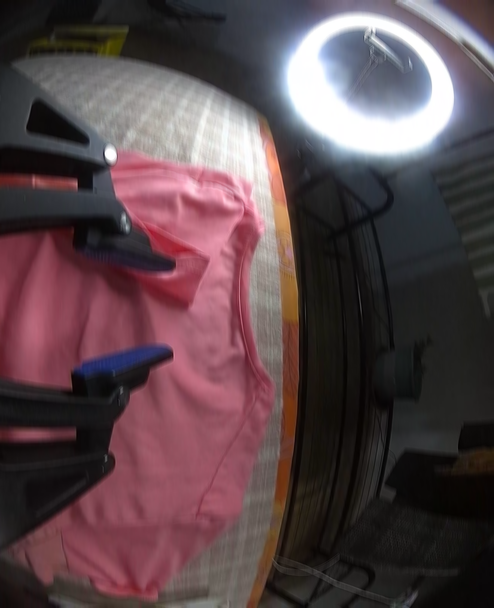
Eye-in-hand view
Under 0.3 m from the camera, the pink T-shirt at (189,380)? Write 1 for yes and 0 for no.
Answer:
1
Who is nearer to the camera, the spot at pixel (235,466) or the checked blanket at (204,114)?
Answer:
The spot at pixel (235,466).
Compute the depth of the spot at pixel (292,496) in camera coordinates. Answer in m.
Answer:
Approximately 0.53 m.
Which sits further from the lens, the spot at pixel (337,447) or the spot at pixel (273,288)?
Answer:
The spot at pixel (337,447).
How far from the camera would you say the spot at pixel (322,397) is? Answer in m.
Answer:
Approximately 0.67 m.
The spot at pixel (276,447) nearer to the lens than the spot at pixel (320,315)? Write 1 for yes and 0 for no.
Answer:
1
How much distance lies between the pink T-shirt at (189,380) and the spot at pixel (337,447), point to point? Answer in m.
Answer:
Approximately 0.80 m.
